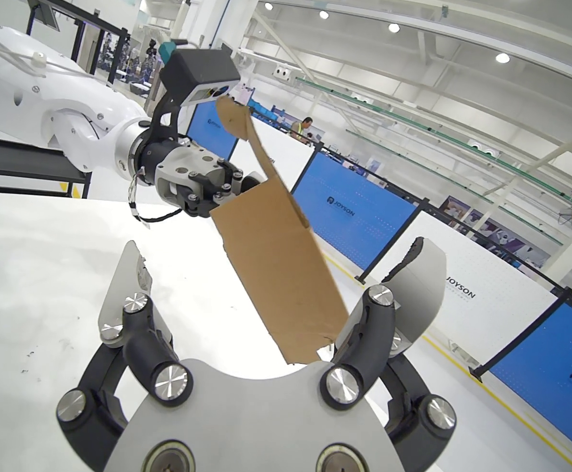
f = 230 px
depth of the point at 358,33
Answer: 479.6 cm
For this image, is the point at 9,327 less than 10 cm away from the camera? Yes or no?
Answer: no
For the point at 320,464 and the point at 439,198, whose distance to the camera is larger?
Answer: the point at 439,198
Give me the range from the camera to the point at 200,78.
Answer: 17.9 cm
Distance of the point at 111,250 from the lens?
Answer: 40.9 cm
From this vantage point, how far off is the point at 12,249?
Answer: 30.9 cm
